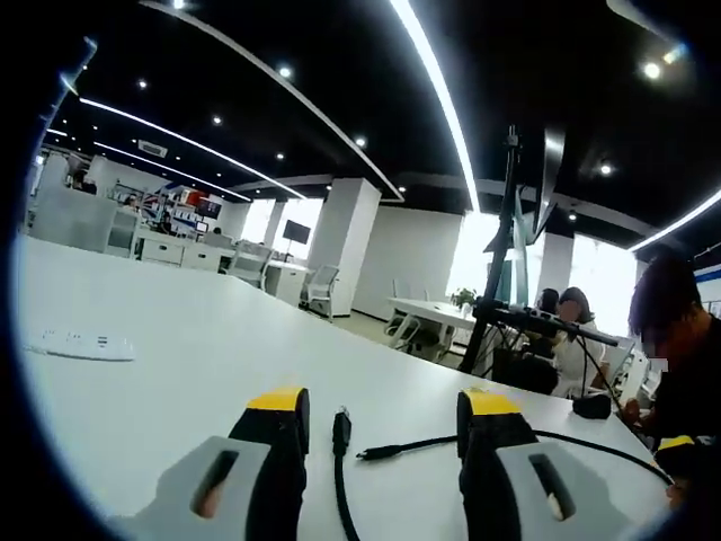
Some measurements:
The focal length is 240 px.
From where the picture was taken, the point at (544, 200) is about 58.2 centimeters away.
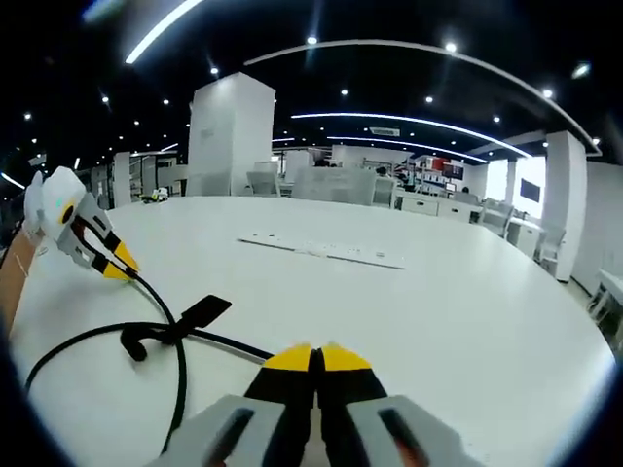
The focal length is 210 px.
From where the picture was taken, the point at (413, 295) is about 21.2 centimeters away.
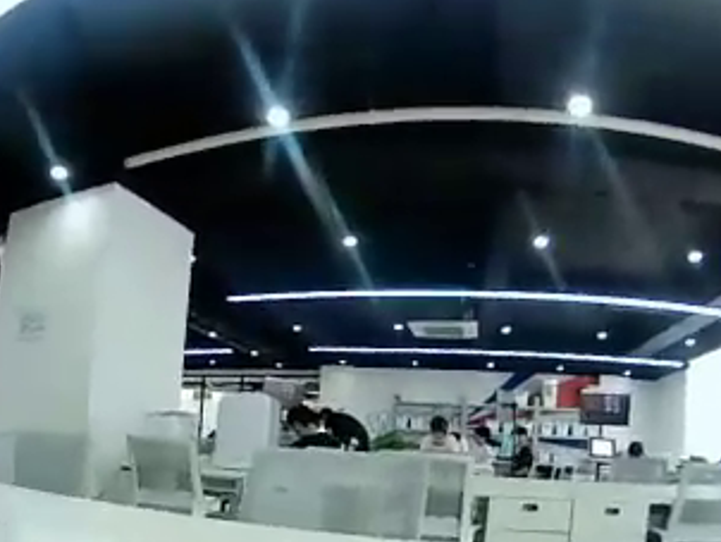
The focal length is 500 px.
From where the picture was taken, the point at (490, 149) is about 337.1 centimeters away.
